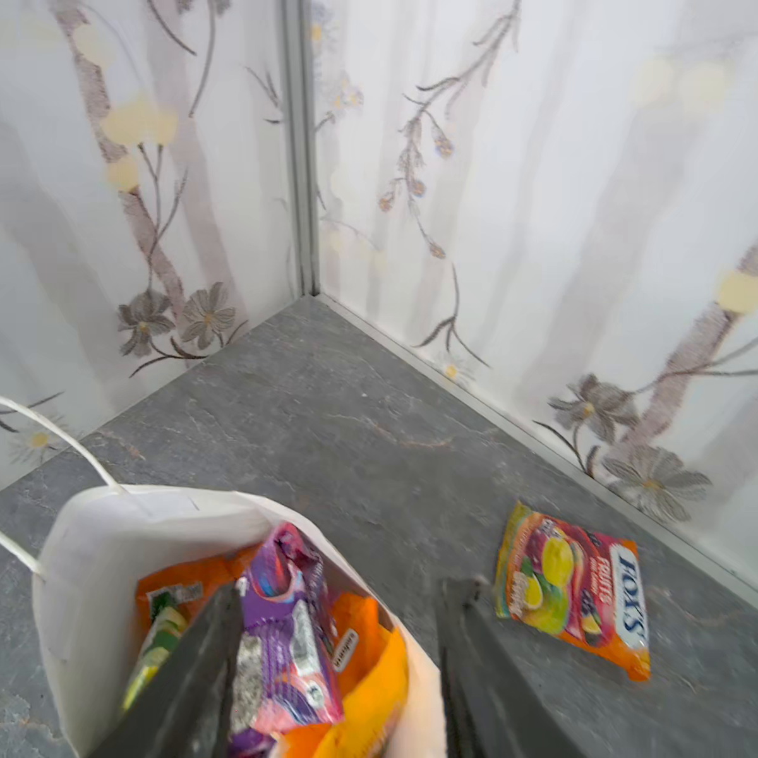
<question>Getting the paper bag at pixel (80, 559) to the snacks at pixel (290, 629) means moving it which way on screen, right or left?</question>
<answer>right</answer>
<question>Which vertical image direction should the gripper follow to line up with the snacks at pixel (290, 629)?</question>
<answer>down</answer>
